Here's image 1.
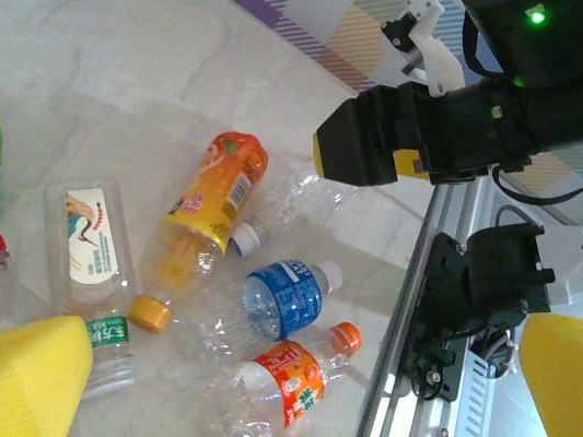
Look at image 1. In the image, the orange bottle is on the left.
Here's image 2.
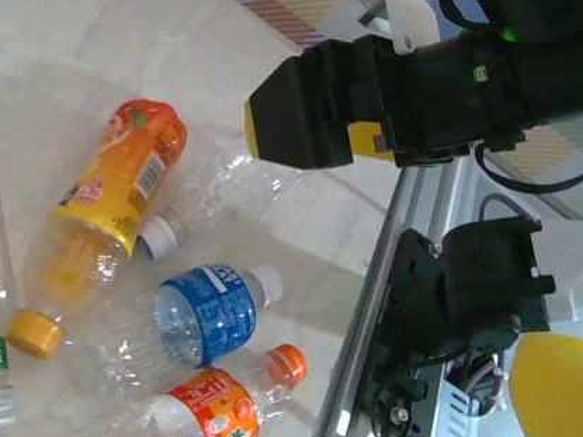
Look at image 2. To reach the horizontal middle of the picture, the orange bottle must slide right.
